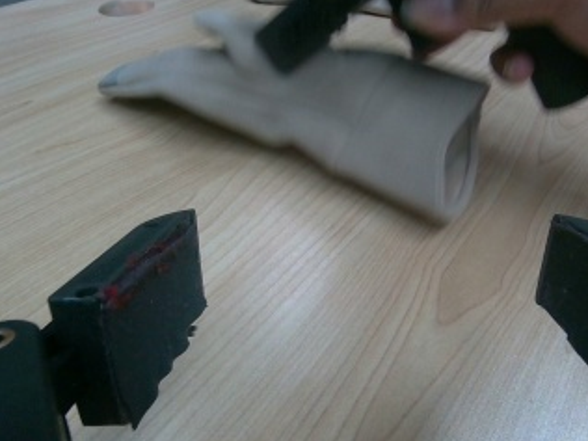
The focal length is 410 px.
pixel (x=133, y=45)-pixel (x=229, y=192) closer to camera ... pixel (x=229, y=192)
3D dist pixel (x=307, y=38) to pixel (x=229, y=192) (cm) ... 8.3
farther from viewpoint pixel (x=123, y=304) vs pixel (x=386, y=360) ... pixel (x=386, y=360)
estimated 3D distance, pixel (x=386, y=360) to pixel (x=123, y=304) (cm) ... 10.2
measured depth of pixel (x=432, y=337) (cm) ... 14.7
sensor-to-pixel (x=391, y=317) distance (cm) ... 15.4
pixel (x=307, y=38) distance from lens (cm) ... 18.8
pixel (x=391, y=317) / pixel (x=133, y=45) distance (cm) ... 30.5
